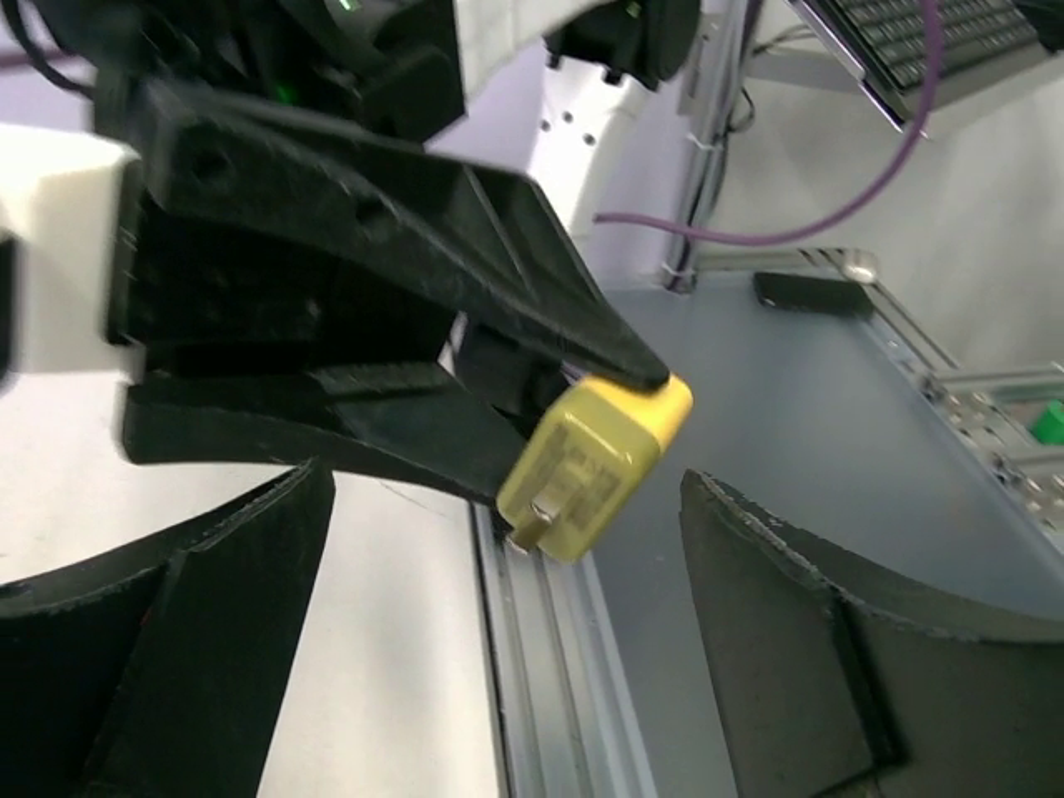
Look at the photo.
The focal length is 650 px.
The estimated width of the yellow plug is 2.6 cm.
The estimated depth of the yellow plug from the camera is 14.4 cm.
The estimate for the length of the yellow plug is 4.8 cm.
